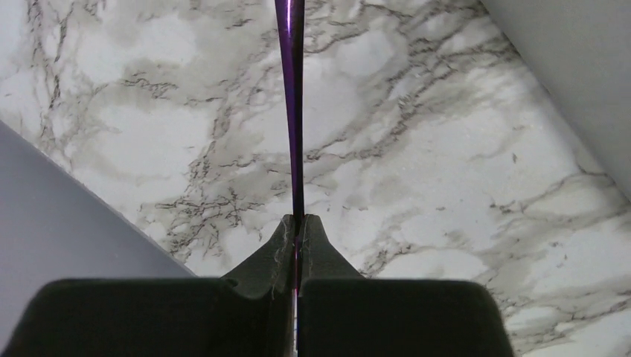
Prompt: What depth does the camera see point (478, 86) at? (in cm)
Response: 18

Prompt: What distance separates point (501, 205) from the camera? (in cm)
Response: 22

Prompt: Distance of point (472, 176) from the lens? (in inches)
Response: 8

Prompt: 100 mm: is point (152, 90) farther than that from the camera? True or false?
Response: True

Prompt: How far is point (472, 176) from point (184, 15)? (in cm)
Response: 21

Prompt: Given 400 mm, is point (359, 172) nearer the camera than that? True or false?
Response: True

